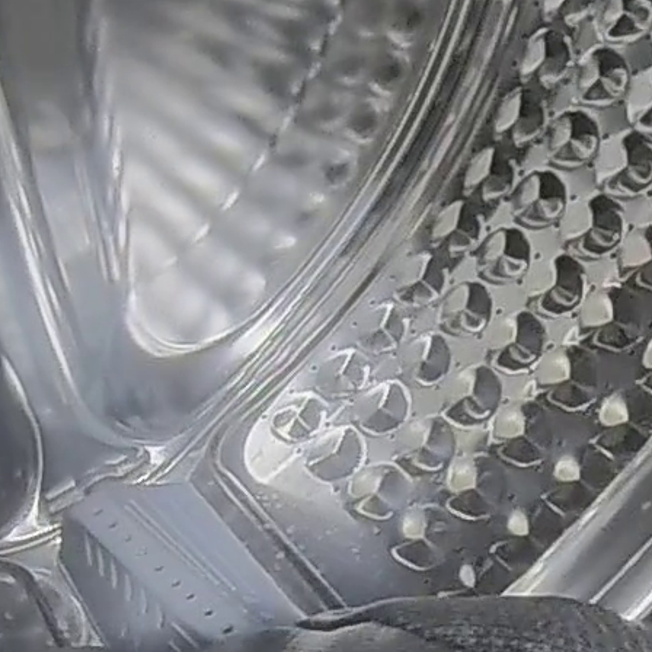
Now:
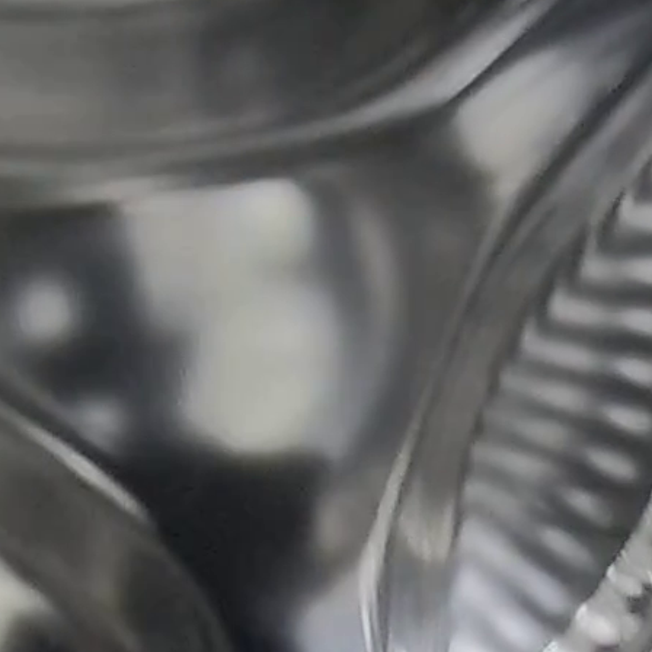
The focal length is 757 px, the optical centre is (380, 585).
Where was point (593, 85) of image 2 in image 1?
out of view
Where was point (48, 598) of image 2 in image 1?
out of view
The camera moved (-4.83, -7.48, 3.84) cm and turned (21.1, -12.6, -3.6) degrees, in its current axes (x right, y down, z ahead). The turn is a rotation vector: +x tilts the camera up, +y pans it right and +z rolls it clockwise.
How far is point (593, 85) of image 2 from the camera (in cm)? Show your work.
In image 1: out of view, so can't triangulate
Depth by eye ≈ 16.4 cm
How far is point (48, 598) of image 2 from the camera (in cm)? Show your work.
In image 1: out of view, so can't triangulate
Depth by eye ≈ 17.1 cm
